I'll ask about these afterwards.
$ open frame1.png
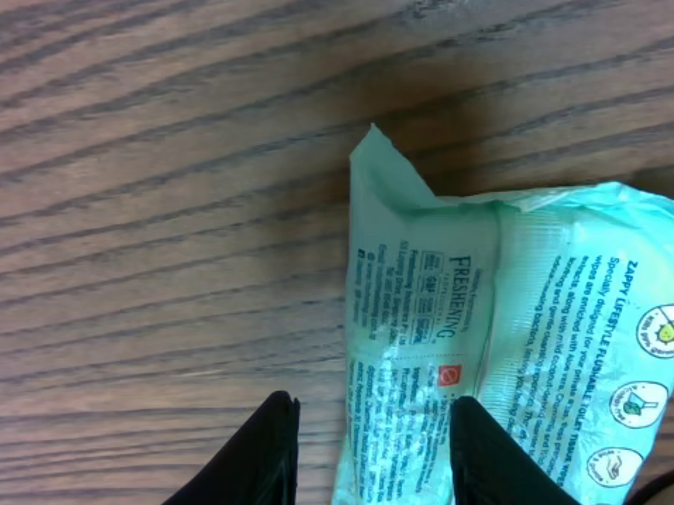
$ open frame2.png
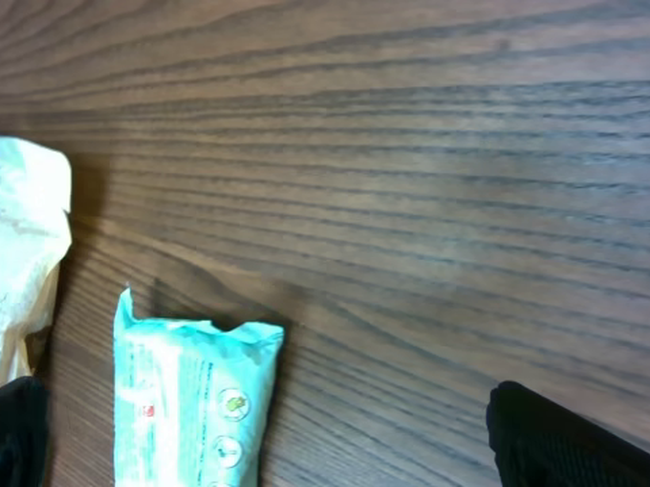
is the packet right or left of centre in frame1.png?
right

